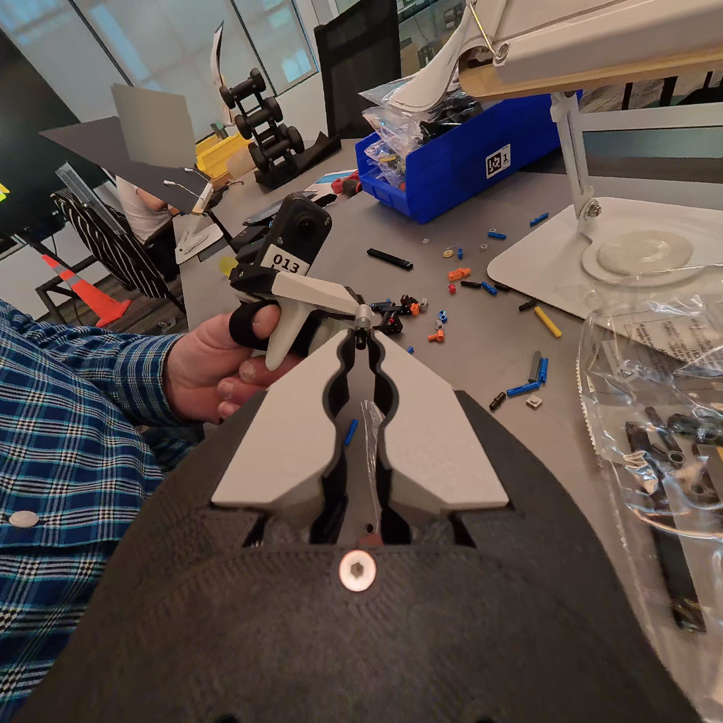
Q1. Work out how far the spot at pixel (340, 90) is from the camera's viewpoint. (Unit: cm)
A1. roughly 118.2 cm

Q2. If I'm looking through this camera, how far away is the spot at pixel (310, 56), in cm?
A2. roughly 410.9 cm

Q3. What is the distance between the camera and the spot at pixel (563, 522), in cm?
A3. roughly 6.1 cm

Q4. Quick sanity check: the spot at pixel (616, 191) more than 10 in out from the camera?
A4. yes

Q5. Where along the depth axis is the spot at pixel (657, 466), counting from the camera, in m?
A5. roughly 0.172 m

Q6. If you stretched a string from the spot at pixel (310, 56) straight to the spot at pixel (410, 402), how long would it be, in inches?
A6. roughly 228.9 in

